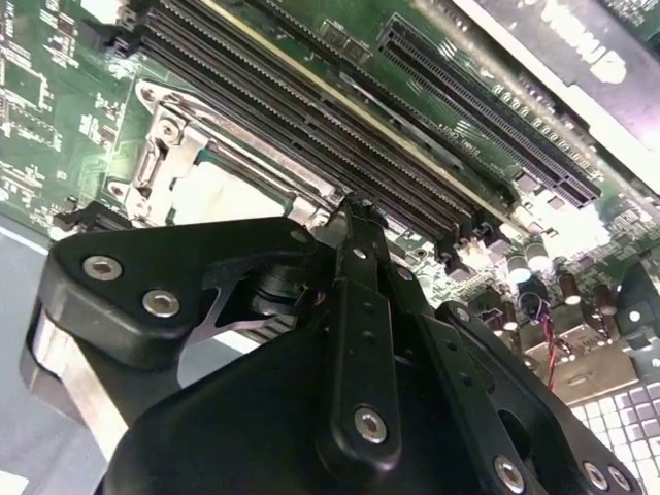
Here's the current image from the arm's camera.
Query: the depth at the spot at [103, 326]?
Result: 66 mm
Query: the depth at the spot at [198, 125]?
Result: 151 mm
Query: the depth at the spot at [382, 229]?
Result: 142 mm
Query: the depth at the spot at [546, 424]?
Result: 87 mm
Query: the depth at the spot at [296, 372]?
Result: 74 mm
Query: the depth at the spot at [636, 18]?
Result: 108 mm
